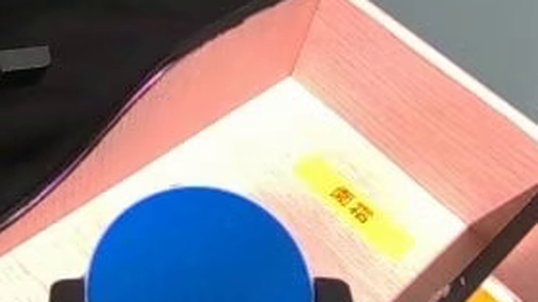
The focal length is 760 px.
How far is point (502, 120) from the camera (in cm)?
25.0
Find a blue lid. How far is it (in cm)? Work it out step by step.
Pixel: (196, 291)
Opposite edges: (87, 296), (312, 296)
Span in pixels = 312 - 87 = 225 px
True span: about 4.5 cm
Distance = focal length * true span / span in pixels = 760 * 4.5 / 225 = 15.2 cm
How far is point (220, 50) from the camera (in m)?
0.260
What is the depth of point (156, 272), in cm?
15.3
